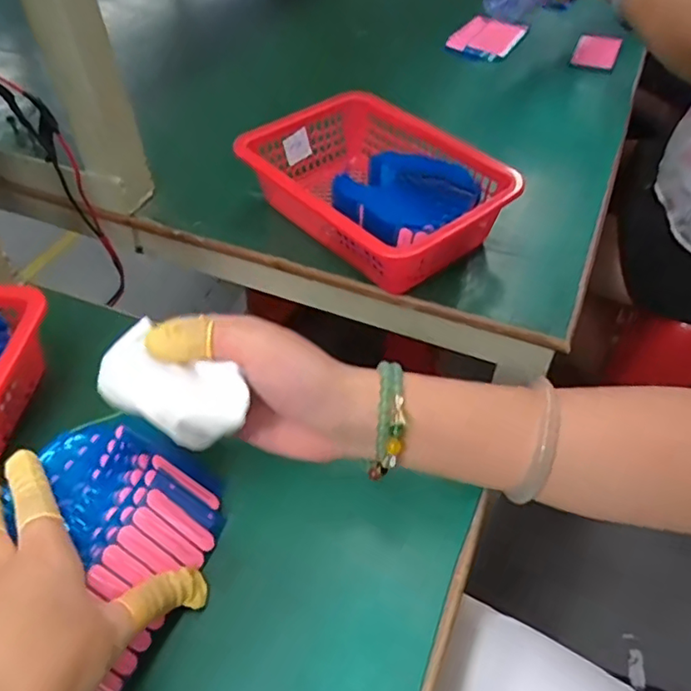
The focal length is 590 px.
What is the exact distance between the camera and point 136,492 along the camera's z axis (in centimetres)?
32.5

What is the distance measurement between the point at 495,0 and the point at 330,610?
635mm

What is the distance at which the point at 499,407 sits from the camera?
13.05 inches

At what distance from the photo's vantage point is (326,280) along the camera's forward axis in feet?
1.646

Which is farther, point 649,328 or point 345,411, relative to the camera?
point 649,328

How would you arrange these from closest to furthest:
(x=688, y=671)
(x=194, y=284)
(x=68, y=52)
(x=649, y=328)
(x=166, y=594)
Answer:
(x=166, y=594) < (x=68, y=52) < (x=194, y=284) < (x=649, y=328) < (x=688, y=671)

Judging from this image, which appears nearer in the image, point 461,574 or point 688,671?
point 461,574

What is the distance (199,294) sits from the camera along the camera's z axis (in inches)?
22.87

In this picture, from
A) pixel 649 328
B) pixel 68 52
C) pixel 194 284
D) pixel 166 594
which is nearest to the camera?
pixel 166 594

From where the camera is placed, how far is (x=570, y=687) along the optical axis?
1.345 ft

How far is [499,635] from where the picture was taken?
1.396 feet

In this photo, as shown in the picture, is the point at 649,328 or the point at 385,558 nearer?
the point at 385,558

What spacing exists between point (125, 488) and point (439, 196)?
0.316 m

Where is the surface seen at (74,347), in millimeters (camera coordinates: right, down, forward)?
(-210, 2, 459)

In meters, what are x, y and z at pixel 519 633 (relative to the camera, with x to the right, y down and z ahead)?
(0.128, 0.211, 0.435)

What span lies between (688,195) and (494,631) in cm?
58.4

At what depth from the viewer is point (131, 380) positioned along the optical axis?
11.80 inches

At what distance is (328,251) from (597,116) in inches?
15.46

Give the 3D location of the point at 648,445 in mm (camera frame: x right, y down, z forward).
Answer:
(157, 52, 306)

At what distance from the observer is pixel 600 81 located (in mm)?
696

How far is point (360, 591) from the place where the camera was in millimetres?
350

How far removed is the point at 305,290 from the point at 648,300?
513 mm

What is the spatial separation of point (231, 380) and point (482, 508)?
0.567 feet
